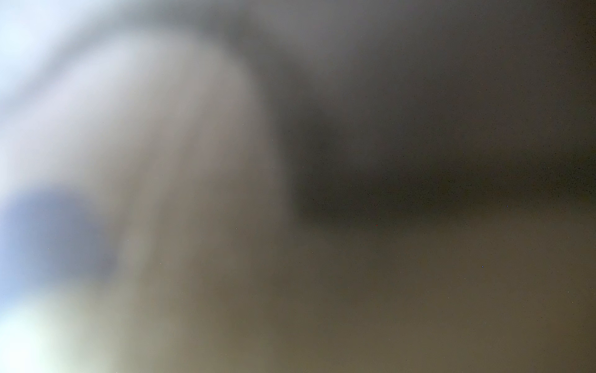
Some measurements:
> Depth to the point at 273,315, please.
It's about 5.9 centimetres away.
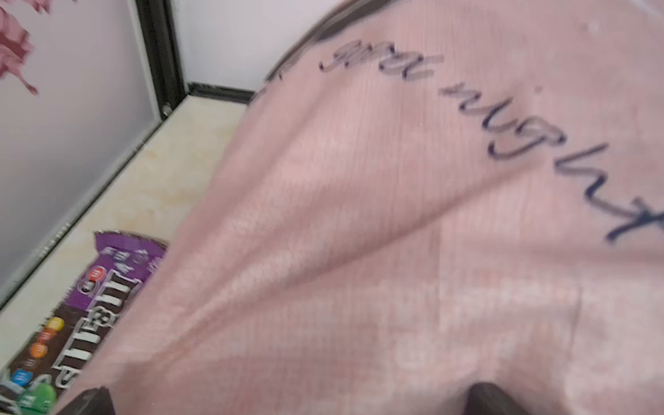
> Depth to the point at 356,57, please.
It's about 17.6 centimetres away.
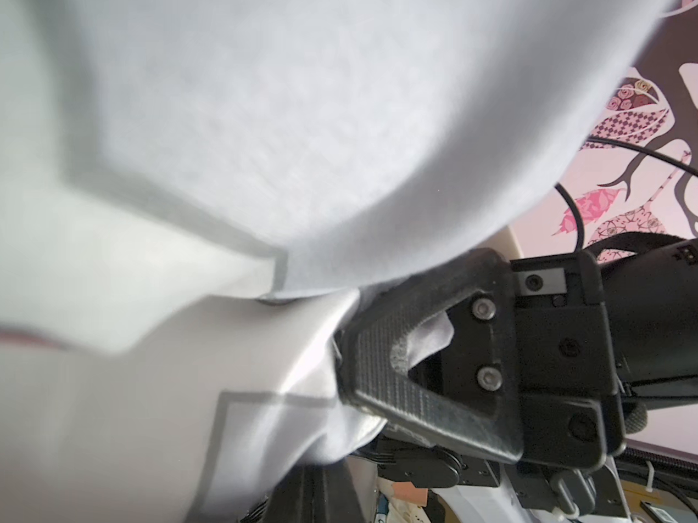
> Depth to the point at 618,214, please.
It's about 49.8 centimetres away.
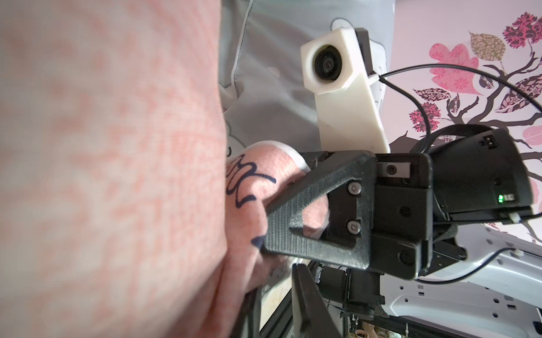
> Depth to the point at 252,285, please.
It's about 7.8 centimetres away.
